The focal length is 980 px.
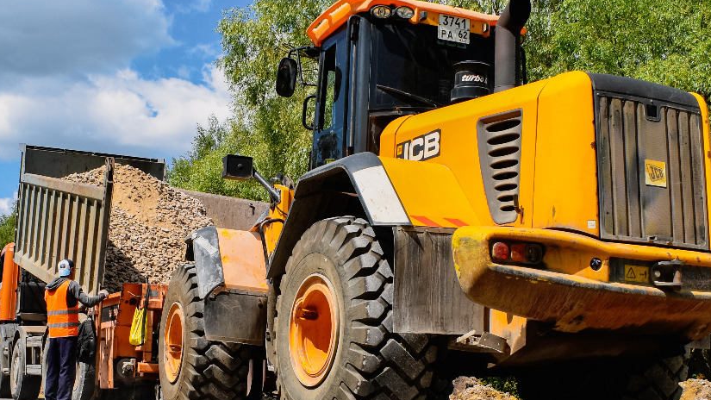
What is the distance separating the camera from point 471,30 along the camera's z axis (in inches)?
302

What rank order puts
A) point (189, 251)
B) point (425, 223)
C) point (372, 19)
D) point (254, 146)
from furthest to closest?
point (254, 146), point (189, 251), point (372, 19), point (425, 223)

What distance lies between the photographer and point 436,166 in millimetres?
6338

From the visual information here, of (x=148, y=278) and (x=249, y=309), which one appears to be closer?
(x=249, y=309)

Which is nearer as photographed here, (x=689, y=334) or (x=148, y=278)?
(x=689, y=334)

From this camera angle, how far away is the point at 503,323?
556 cm

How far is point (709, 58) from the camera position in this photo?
52.5ft

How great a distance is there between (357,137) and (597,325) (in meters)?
2.57

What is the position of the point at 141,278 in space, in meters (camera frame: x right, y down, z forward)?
(-2.55, 0.94, 11.57)

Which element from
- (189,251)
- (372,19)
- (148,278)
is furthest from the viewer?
(148,278)

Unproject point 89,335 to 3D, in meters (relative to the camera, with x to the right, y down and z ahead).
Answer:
(-3.04, 1.55, 11.03)

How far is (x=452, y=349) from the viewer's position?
626 cm

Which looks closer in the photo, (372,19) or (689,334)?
(689,334)

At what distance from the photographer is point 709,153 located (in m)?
6.15

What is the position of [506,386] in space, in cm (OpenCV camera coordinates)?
(286, 356, 1895)

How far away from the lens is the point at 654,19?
17.5 meters

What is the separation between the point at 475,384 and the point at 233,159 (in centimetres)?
563

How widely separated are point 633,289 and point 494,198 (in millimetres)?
1075

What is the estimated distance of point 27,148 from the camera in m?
14.1

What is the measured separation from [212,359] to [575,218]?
12.1 feet

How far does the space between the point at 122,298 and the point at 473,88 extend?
16.8 feet

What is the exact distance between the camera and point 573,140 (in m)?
5.59

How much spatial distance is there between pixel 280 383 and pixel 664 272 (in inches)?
107
